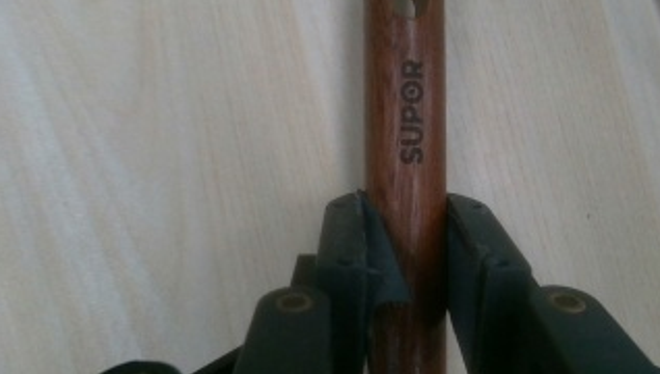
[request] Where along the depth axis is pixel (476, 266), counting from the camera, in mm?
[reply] 72 mm.
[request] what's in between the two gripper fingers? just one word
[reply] handle
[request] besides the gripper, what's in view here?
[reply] a reddish-brown wooden handle, a pale wood-grain surface
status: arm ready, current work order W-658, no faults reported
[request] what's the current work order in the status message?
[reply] the current work order is W-658.
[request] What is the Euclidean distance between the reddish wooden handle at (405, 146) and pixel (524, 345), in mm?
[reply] 41 mm.
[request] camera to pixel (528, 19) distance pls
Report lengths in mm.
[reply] 119 mm.
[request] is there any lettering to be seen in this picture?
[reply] yes, the word supor is printed in dark letters.
